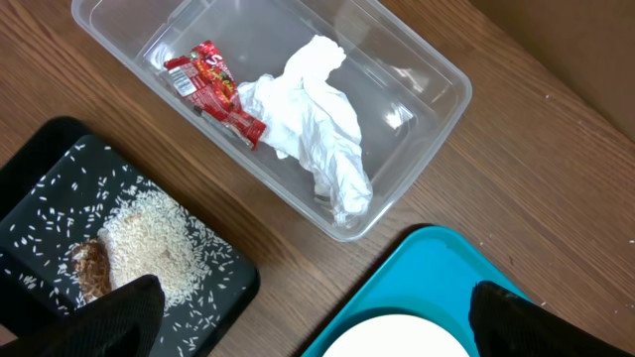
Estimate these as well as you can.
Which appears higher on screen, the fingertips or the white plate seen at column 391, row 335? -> In the picture, the fingertips appear higher than the white plate seen at column 391, row 335.
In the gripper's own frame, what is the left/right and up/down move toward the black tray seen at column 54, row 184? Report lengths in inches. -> The sideways and vertical offset from the gripper's axis to the black tray seen at column 54, row 184 is 11 in to the left and 3 in down.
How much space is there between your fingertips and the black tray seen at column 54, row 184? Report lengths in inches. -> Distance from the claw tips to the black tray seen at column 54, row 184 is estimated at 15 in.
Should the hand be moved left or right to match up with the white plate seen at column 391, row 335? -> Compared with the jaws, the white plate seen at column 391, row 335 is off to the right.
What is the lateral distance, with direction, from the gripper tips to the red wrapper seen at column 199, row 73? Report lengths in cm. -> Measured sideways from the fingers, the position of the red wrapper seen at column 199, row 73 is 13 cm to the left.
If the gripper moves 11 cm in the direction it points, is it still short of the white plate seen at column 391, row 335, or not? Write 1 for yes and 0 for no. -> 1
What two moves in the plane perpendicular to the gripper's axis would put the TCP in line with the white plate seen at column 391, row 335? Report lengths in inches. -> The sideways and vertical offset from the gripper's axis to the white plate seen at column 391, row 335 is 3 in to the right and 10 in down.
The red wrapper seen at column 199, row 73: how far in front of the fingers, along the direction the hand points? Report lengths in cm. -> The fingertips would come level with the red wrapper seen at column 199, row 73 after a forward move of 29 cm.
